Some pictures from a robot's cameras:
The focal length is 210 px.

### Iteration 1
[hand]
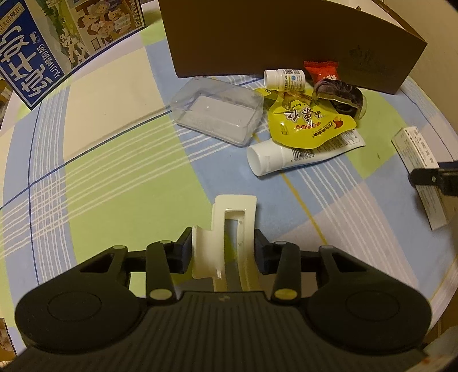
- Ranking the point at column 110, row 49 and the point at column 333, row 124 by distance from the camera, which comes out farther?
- Of the two, the point at column 110, row 49 and the point at column 333, row 124, the farther is the point at column 110, row 49.
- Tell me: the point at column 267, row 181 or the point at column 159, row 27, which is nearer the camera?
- Weighing the point at column 267, row 181 against the point at column 159, row 27 for camera distance, the nearer is the point at column 267, row 181.

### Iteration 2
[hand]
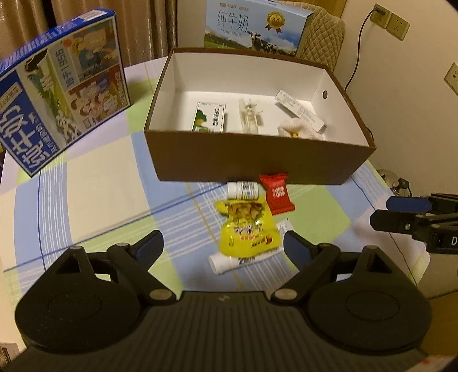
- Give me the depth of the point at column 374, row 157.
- The z-distance from the camera to the point at column 374, row 157 is 79.6 cm.
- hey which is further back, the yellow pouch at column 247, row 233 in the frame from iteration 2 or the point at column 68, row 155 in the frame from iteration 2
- Of the two, the yellow pouch at column 247, row 233 in the frame from iteration 2 and the point at column 68, row 155 in the frame from iteration 2, the farther is the point at column 68, row 155 in the frame from iteration 2.
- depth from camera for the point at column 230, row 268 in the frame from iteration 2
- Relative to the camera, the point at column 230, row 268 in the frame from iteration 2 sits at a depth of 26.4 cm.

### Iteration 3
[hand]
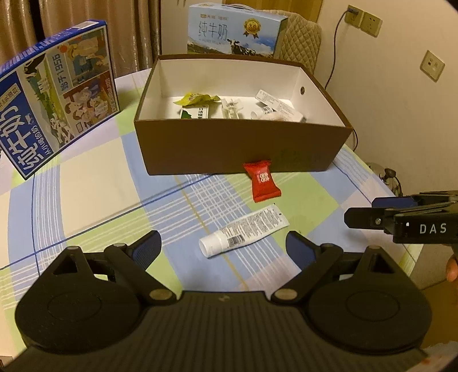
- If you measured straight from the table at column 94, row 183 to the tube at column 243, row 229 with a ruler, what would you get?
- The straight-line distance between the table at column 94, row 183 and the tube at column 243, row 229 is 26.7 cm.
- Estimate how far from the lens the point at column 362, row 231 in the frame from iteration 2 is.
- The z-distance from the camera to the point at column 362, row 231 in the frame from iteration 2 is 32.1 cm.
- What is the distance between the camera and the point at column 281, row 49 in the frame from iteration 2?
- Seen from the camera, the point at column 281, row 49 in the frame from iteration 2 lies at a depth of 46.5 cm.
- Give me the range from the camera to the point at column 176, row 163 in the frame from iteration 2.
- Looking through the camera, the point at column 176, row 163 in the frame from iteration 2 is about 29.7 cm away.
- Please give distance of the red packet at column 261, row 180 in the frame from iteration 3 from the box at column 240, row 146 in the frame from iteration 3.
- The actual distance between the red packet at column 261, row 180 in the frame from iteration 3 and the box at column 240, row 146 in the frame from iteration 3 is close to 6.7 cm.
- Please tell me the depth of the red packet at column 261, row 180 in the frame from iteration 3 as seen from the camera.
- Looking through the camera, the red packet at column 261, row 180 in the frame from iteration 3 is about 33.9 cm away.
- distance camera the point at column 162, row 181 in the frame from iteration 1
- The camera's distance to the point at column 162, row 181 in the frame from iteration 1 comes out to 19.6 cm.
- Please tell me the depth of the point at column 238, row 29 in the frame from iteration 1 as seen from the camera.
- The estimated depth of the point at column 238, row 29 in the frame from iteration 1 from the camera is 18.5 cm.
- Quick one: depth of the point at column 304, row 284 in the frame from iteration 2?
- Looking through the camera, the point at column 304, row 284 in the frame from iteration 2 is about 6.4 cm away.
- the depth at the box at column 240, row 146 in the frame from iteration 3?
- The image puts the box at column 240, row 146 in the frame from iteration 3 at a depth of 31.4 cm.
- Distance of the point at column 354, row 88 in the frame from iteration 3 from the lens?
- The range from the camera to the point at column 354, row 88 in the frame from iteration 3 is 74.6 cm.
